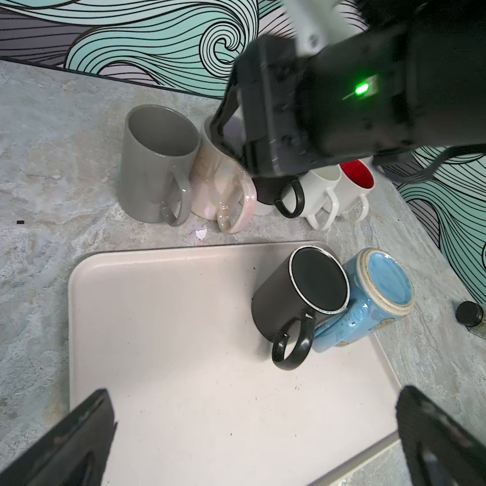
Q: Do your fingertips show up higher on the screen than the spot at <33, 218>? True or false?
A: False.
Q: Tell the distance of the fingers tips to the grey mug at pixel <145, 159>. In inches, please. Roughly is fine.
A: About 11 in.
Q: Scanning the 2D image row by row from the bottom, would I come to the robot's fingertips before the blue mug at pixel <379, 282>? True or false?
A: True.
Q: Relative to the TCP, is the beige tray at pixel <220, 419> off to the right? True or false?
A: False.
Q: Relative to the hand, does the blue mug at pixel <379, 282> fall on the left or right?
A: Right.
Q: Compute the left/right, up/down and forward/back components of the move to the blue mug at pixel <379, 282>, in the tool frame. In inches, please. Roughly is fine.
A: Right by 6 in, then down by 4 in, then forward by 8 in.
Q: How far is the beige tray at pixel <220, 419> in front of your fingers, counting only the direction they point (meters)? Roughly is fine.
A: About 0.12 m.
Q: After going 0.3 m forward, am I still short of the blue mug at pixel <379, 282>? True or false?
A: False.
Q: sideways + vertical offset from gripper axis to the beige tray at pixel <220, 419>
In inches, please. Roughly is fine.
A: Left by 1 in, then down by 8 in.
